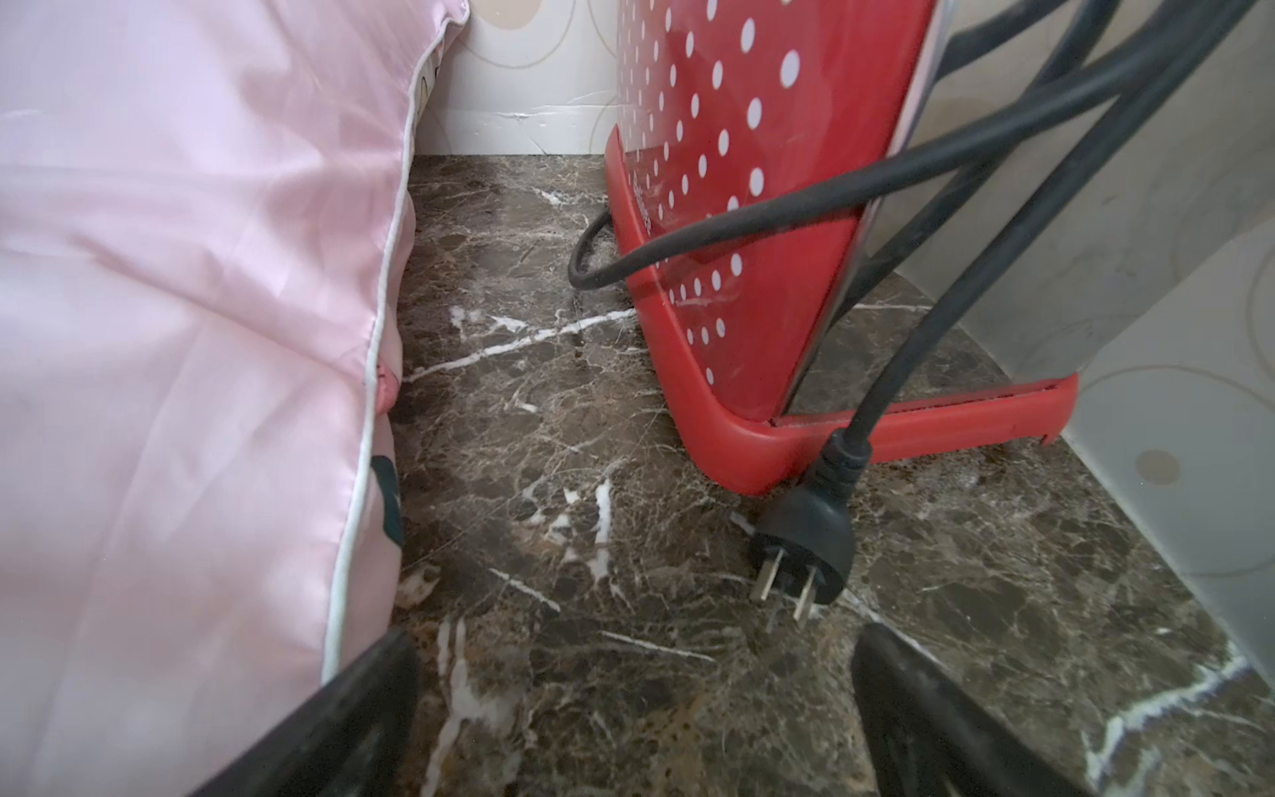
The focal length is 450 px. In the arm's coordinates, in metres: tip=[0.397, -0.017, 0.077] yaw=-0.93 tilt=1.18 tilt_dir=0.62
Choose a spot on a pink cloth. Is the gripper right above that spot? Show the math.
Pink cloth: pixel (206, 211)
Where the gripper would land: (625, 705)
Offset right in the image ≈ -0.129 m
Offset up in the image ≈ 0.098 m
Image right, in the arm's axes = (cos(yaw), sin(yaw)) = (cos(-0.93), sin(-0.93)) = (0.598, -0.802)
Image up, in the arm's axes = (-sin(yaw), cos(yaw)) = (0.802, 0.598)
Move = offset right * image right + offset up * image up = -0.129 * (0.598, -0.802) + 0.098 * (0.802, 0.598) = (0.001, 0.162) m
Goal = tip + move = (0.397, -0.017) + (0.001, 0.162) = (0.398, 0.145) m
Length of the move = sqrt(0.001^2 + 0.162^2) = 0.162 m
Lined up (within 0.02 m)? 0.162 >= 0.02, so no
